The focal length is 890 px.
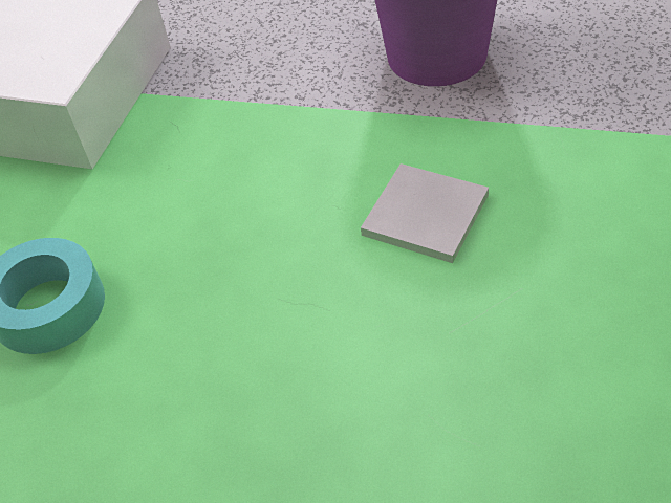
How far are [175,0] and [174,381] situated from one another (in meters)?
0.293

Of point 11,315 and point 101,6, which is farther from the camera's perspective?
point 101,6

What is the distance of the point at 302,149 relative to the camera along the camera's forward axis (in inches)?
18.60

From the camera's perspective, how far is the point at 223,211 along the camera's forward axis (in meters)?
0.448

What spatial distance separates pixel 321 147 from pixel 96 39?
133mm

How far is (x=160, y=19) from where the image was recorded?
525 millimetres

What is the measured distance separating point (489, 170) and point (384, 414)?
148 millimetres

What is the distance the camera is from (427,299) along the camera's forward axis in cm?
40.0

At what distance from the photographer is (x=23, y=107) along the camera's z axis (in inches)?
17.89

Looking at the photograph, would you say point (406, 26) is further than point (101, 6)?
No

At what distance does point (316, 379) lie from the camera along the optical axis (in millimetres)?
378

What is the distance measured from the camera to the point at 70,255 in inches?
16.25

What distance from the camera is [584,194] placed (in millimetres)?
432

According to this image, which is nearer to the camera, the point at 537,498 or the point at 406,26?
the point at 537,498

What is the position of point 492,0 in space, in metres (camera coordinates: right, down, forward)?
(0.081, -0.130, 0.465)

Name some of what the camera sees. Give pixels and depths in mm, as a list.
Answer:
- tile (425, 213): 426 mm

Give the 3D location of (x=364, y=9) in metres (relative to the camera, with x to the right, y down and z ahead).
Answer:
(0.018, -0.149, 0.550)

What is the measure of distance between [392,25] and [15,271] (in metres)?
0.228
